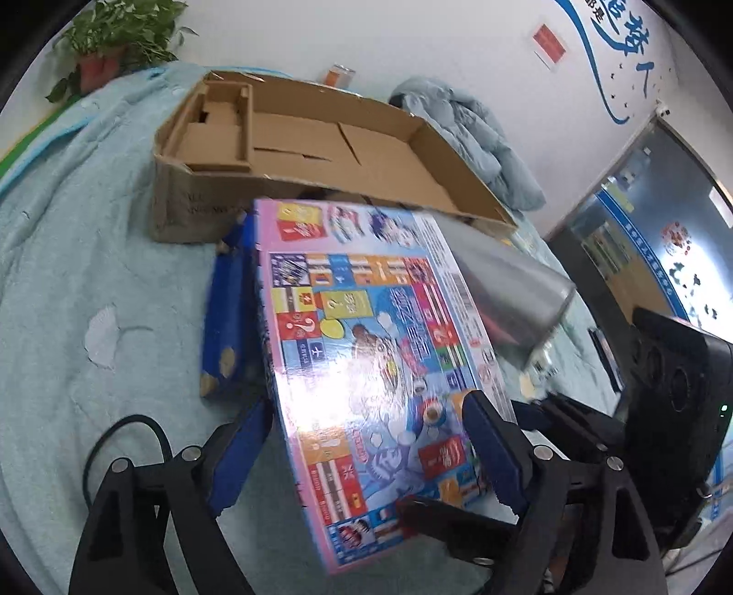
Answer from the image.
Question: Is the camera more than 30cm away from the point at (374, 323)?
A. No B. Yes
Answer: A

Question: For the point at (235, 213) and the point at (380, 104), whose distance to the camera is larger?
A. the point at (380, 104) B. the point at (235, 213)
Answer: A

Question: Give me the range from the camera to the point at (556, 197).
A. 332.9cm B. 184.3cm
Answer: B

Question: Which of the point at (317, 322) and the point at (189, 229) is the camera farther from?
A. the point at (189, 229) B. the point at (317, 322)
Answer: A

Question: depth from camera for the point at (516, 431)
A. 34.1cm B. 65.8cm C. 9.2cm D. 17.7cm
Answer: C

Question: Measure the straight-line distance from the point at (516, 431) to the point at (189, 229).
A. 28.2cm B. 9.0cm C. 13.2cm D. 19.3cm
Answer: A

